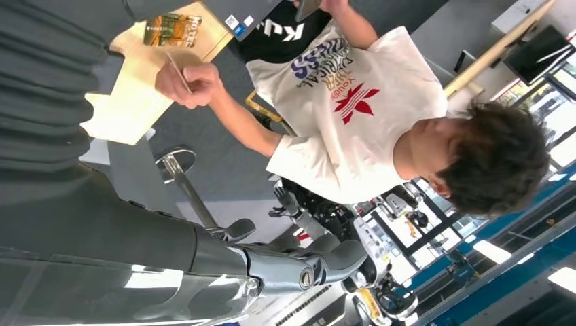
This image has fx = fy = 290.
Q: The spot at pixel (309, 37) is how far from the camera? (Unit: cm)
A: 85.8 cm
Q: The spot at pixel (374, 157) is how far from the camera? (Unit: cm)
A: 72.9 cm
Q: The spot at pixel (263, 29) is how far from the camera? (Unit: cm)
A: 83.8 cm
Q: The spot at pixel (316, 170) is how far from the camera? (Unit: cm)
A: 75.7 cm
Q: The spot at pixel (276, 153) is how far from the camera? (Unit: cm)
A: 74.6 cm
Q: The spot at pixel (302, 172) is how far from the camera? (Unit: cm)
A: 76.3 cm
